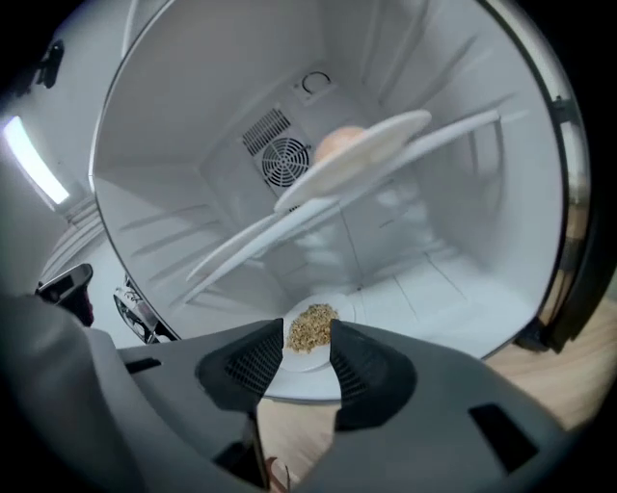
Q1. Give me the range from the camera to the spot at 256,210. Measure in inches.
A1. The depth of the spot at 256,210 is 10.5 inches.

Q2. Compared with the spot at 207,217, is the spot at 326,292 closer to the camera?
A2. Nope.

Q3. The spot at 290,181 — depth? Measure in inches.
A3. The distance between the camera and the spot at 290,181 comes out to 9.0 inches.

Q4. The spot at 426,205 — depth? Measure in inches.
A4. From the lens, the spot at 426,205 is about 7.9 inches away.

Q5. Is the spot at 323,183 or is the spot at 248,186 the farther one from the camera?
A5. Of the spot at 323,183 and the spot at 248,186, the one sitting further away is the spot at 248,186.

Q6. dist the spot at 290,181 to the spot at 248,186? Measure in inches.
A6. The direct distance between the spot at 290,181 and the spot at 248,186 works out to 3.4 inches.

